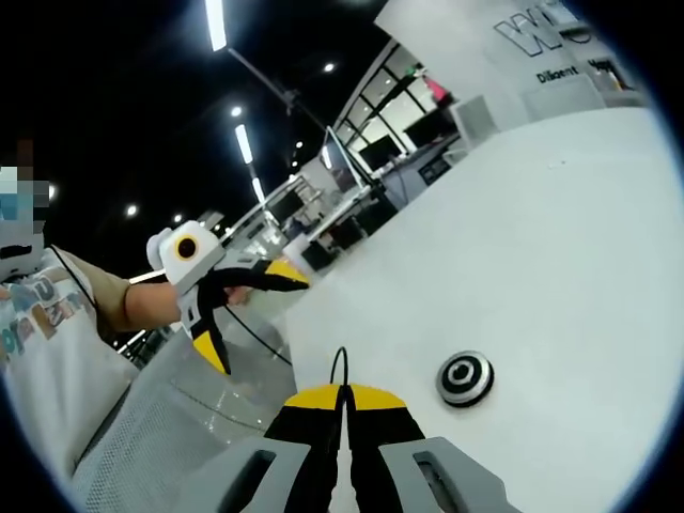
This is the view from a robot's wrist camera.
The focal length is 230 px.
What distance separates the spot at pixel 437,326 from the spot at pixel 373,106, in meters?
4.11 m
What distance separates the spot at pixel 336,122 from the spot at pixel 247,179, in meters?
2.06 m
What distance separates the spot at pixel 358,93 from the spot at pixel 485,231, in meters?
3.93 m
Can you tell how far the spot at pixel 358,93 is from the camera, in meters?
2.90 m
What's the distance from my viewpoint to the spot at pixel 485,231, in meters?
0.28 m
